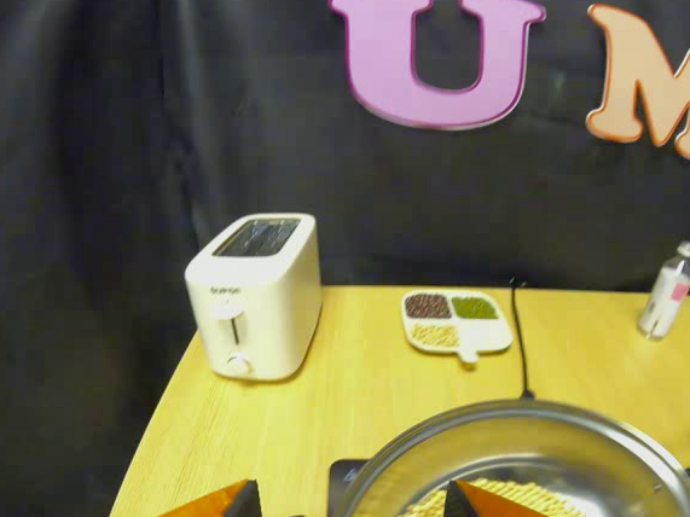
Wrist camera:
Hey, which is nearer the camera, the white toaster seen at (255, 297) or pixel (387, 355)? white toaster seen at (255, 297)
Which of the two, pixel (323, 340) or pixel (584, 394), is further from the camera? pixel (323, 340)
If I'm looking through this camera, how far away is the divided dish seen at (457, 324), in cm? 53.4
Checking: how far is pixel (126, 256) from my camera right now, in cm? 52.5
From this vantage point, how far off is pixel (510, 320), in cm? 56.2
